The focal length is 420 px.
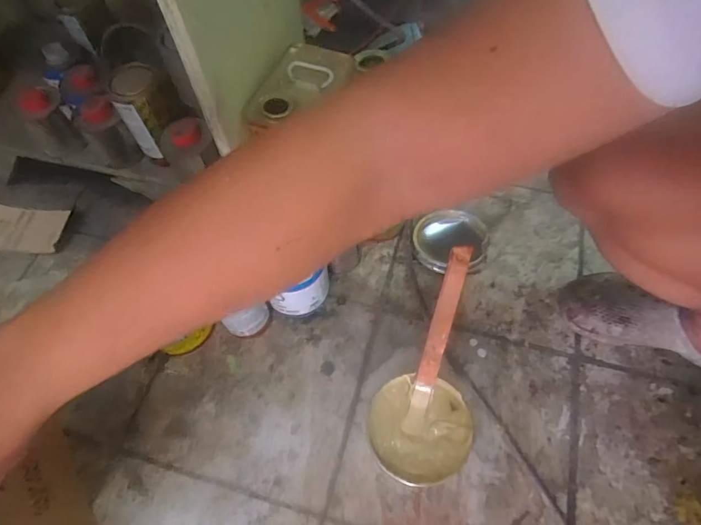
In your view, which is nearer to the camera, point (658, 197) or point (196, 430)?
point (658, 197)

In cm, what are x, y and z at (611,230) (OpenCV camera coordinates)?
(23.4, -2.9, 37.8)

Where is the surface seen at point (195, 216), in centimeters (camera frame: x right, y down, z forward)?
(-7.9, -2.3, 21.4)

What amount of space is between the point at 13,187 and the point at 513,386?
0.986 m

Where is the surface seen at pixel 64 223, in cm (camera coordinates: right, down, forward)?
(-52.5, -7.1, 76.8)

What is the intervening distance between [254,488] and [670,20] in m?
0.611

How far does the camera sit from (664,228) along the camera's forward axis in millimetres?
330

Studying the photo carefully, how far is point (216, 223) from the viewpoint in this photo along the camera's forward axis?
8.51 inches

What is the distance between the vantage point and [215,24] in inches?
30.73

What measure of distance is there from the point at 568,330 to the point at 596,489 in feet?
0.715

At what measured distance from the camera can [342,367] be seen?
62.8cm

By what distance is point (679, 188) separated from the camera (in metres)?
0.309

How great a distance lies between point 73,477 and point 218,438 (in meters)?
0.185

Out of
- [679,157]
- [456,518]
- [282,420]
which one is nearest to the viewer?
[679,157]

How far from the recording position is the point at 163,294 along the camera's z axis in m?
0.222

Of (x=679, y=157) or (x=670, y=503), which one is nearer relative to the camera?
(x=679, y=157)

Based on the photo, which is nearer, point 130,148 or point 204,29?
point 130,148

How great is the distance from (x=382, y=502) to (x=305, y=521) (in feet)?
0.330

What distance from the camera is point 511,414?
59.7 centimetres

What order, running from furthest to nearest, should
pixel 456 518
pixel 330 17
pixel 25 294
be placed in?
pixel 330 17, pixel 25 294, pixel 456 518

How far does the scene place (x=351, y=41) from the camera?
1.053m

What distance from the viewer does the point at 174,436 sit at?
23.04 inches
